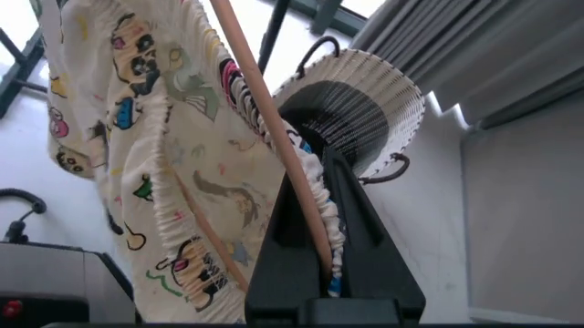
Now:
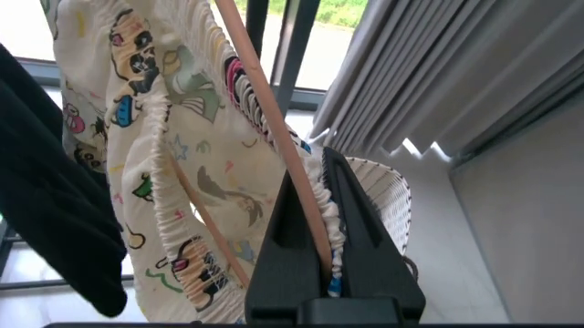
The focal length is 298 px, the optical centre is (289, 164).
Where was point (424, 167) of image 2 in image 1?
[441, 126]
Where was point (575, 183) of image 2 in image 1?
[580, 167]
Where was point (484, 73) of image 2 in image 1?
[537, 36]
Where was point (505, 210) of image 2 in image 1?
[502, 182]
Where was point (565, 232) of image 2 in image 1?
[551, 211]
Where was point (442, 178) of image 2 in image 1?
[453, 143]
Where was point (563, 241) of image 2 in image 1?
[546, 219]
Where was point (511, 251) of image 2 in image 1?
[493, 220]
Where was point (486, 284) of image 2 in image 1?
[458, 245]
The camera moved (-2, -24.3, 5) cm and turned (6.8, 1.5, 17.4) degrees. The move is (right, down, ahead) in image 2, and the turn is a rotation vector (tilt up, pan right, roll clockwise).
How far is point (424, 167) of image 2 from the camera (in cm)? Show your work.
Same point in image 1: (441, 126)
Lens distortion: small
Without the rotation = (441, 126) rotated by (-6.8, -1.5, -17.4) degrees = (417, 120)
Shift in y = 120 - 167 = -47 px
Pixels from centre = 120 - 164 = -44 px
Depth = (focal length * move down - pixels from centre * move ahead) / shift = (298 * (-24.3) - (-44) * 5) / (-47) = (-7241.4 - (-220)) / (-47) = -7021.4 / (-47) = 149.4 cm
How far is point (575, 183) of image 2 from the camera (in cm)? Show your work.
Same point in image 1: (580, 167)
Lens distortion: too large to triangulate
Depth: about 103.7 cm
